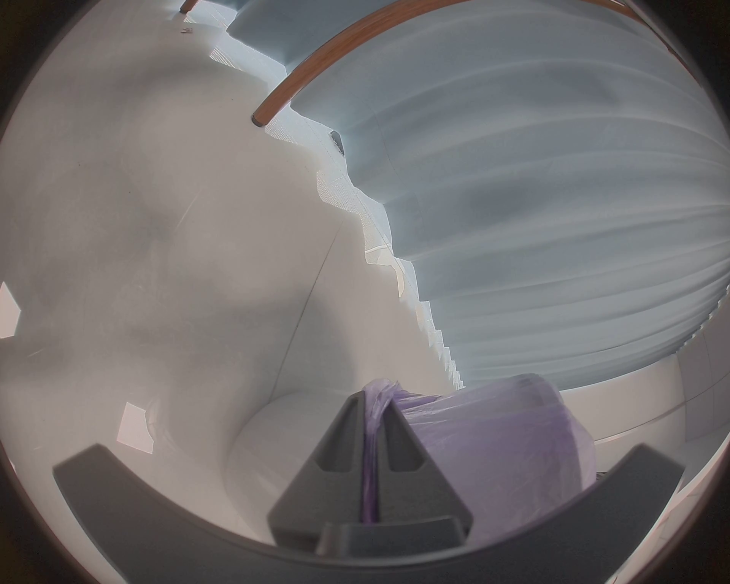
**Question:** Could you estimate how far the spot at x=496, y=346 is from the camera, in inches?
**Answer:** around 31.3 inches

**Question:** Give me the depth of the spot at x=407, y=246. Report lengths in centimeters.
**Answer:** around 45.6 centimeters

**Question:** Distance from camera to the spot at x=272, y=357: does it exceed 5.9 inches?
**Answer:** yes

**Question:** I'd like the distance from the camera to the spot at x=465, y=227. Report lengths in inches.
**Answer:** around 15.1 inches

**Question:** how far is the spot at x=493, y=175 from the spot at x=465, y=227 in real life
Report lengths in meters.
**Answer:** around 0.134 meters

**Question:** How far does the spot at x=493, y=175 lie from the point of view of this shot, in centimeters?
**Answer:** around 33.5 centimeters

